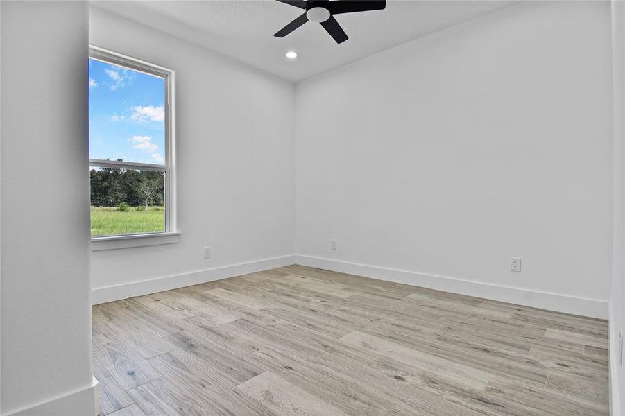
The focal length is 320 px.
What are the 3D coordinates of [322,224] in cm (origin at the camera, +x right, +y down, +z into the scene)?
(13, 22, 434)

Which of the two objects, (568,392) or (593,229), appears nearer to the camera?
(568,392)

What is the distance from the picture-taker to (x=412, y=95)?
348 cm

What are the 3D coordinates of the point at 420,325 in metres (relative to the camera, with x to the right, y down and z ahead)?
(0.78, 0.85, 2.33)

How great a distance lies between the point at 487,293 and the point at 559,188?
1.08 metres

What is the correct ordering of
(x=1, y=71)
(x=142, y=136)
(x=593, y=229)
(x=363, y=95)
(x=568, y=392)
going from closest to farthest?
(x=1, y=71), (x=568, y=392), (x=593, y=229), (x=142, y=136), (x=363, y=95)

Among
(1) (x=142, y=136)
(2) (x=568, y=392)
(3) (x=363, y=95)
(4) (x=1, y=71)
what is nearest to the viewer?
(4) (x=1, y=71)

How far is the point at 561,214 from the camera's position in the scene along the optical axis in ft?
8.59

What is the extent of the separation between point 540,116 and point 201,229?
11.1 feet

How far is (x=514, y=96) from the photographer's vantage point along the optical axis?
111 inches

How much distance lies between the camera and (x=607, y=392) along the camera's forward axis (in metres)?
1.49

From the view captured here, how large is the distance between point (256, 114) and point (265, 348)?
3.01 metres

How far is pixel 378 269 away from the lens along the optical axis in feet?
12.3

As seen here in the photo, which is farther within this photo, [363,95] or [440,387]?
[363,95]

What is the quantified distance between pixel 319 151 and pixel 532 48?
2.47 metres

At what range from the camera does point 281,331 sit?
2203 mm

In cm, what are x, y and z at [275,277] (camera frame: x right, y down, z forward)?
(-43, 82, 380)

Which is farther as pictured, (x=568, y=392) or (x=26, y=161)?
(x=568, y=392)

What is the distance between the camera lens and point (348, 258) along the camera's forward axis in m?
4.05

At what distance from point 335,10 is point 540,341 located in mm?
2714

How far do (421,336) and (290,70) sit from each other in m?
3.50

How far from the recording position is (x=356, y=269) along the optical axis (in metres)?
3.95

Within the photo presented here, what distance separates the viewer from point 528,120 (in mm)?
2760
